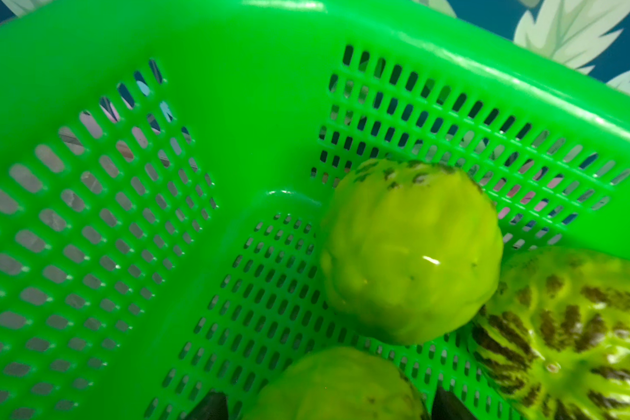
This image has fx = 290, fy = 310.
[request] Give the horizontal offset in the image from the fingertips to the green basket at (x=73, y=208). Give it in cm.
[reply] 8 cm left
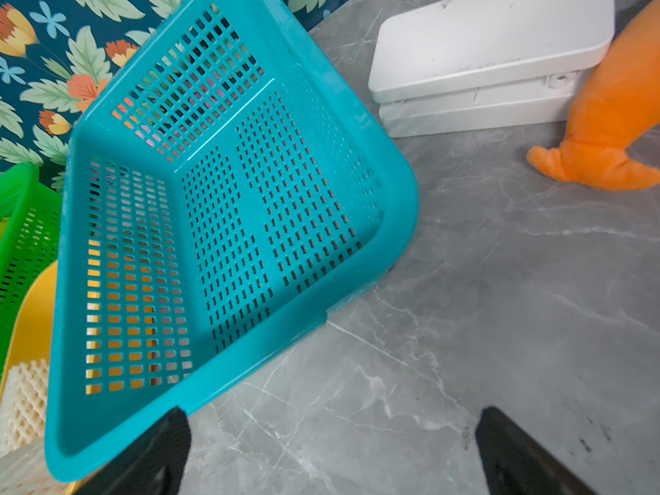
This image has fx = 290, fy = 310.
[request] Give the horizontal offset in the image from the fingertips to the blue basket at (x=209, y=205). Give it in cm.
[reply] 14 cm left
